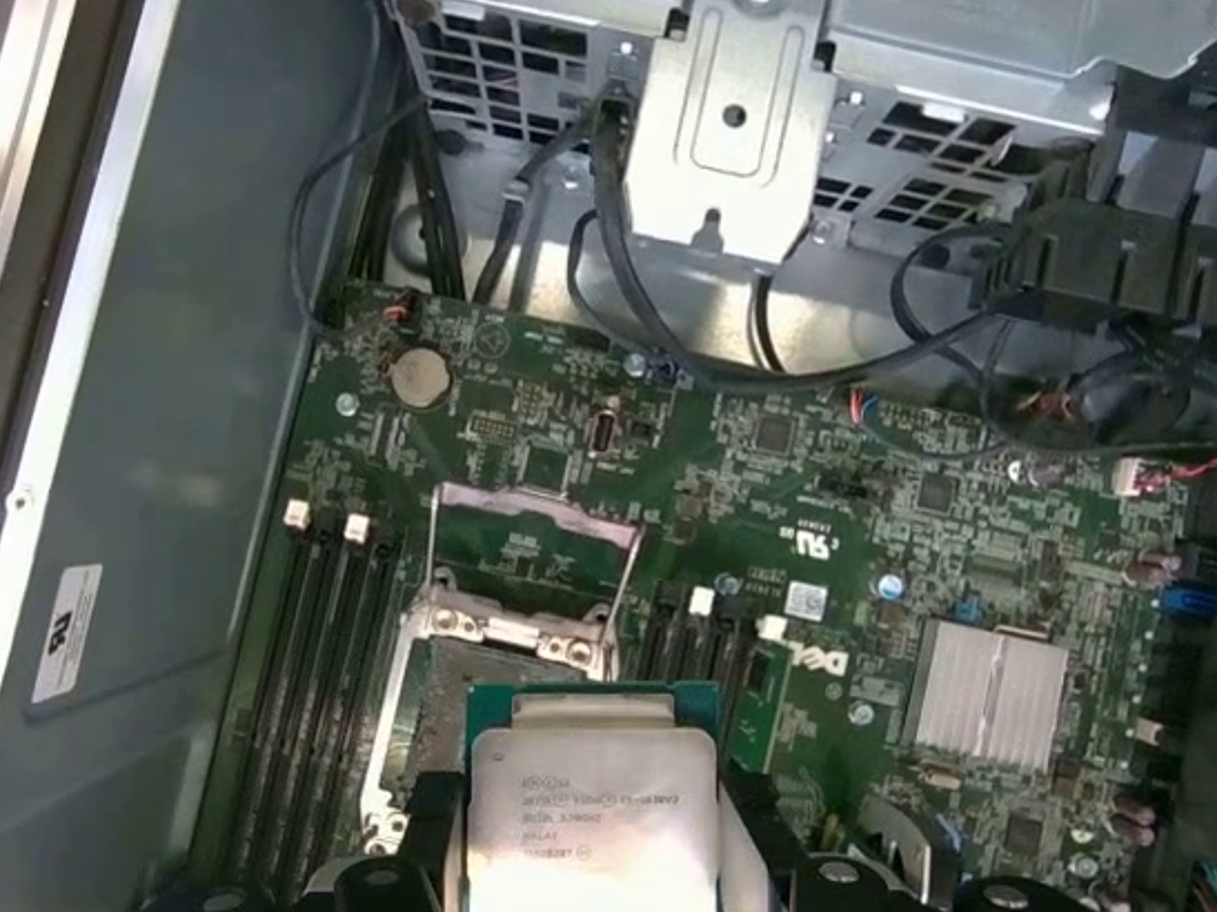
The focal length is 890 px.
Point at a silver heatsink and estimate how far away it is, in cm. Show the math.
Position in the image: (988, 688)
Edges: (914, 680), (1058, 710)
Size in the image = √((1058 − 914)² + (710 − 680)²) = 147 px
True size ≈ 4.7 cm
Distance from the camera = focal length × true size ÷ size in the image = 890 × 4.7 ÷ 147 = 28.5 cm
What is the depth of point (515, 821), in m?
0.152
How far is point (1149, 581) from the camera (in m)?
0.294
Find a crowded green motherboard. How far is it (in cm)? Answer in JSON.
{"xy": [826, 575], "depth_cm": 30.0}
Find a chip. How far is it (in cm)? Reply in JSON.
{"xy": [940, 488], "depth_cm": 30.0}
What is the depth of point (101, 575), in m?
0.204
